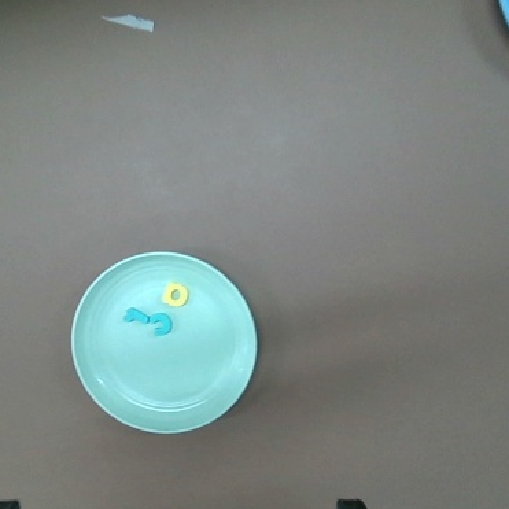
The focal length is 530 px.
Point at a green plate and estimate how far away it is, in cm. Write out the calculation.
Location: (169, 382)
Opposite edges: (72, 342), (257, 342)
Span in pixels = 257 - 72 = 185 px
Actual span ≈ 19.9 cm
Distance = focal length × actual span / span in pixels = 530 × 19.9 / 185 = 57.0 cm
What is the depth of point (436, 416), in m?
0.592
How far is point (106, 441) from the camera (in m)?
0.614
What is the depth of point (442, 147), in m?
0.549
